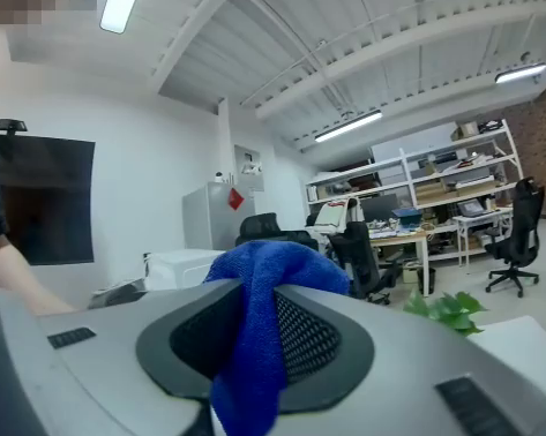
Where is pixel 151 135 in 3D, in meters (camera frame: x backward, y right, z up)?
(-1.398, -1.224, 0.811)

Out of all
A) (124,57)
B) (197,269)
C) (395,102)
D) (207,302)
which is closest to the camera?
(207,302)

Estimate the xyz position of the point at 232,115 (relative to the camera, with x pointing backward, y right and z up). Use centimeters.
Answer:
(-204.1, -53.1, 135.9)

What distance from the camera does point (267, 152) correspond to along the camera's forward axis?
2.513 metres

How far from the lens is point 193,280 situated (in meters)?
0.709

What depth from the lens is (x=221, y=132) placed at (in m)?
2.059

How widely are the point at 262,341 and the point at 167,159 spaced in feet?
6.240

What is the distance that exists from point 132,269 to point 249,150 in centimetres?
191.8

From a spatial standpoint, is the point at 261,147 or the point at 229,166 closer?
the point at 229,166

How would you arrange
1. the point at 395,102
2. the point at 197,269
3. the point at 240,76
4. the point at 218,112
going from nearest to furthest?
1. the point at 197,269
2. the point at 240,76
3. the point at 218,112
4. the point at 395,102

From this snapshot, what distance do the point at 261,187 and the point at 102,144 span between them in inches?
73.31

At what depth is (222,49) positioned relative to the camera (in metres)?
1.249

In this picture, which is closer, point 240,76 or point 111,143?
point 111,143

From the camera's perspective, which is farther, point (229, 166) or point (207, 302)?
point (229, 166)

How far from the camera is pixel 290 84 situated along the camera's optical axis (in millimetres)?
1974

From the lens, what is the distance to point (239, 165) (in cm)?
204.2

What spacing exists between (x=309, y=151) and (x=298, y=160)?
0.525 meters

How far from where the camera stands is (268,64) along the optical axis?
1.566 m

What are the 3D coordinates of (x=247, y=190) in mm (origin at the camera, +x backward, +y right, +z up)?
(-1584, -235, 250)

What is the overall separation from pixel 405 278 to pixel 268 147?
275.4 centimetres

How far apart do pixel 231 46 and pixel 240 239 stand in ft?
6.280

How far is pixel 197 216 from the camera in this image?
4.589 ft

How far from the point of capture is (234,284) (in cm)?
10.3
